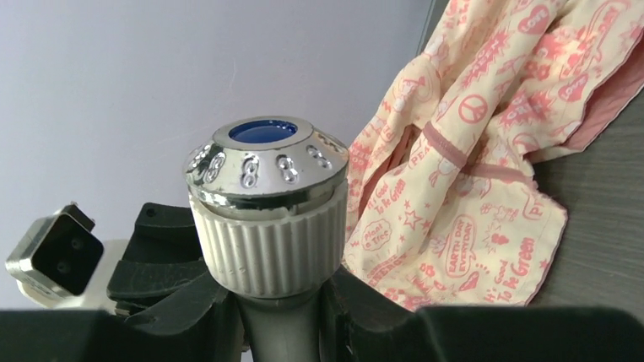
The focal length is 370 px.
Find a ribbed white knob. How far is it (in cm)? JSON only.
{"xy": [273, 257], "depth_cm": 7.9}
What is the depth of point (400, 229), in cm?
47.0
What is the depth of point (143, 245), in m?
0.242
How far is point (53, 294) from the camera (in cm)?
22.1
